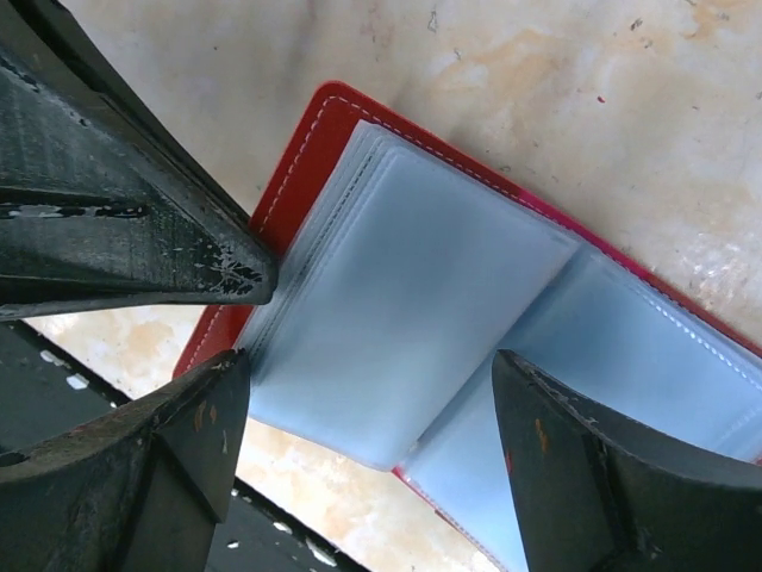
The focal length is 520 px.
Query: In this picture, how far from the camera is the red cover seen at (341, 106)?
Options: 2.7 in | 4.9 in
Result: 4.9 in
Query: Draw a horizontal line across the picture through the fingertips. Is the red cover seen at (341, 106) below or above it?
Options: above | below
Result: above
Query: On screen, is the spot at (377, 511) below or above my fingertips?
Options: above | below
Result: below
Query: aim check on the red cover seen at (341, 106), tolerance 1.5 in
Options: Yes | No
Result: No
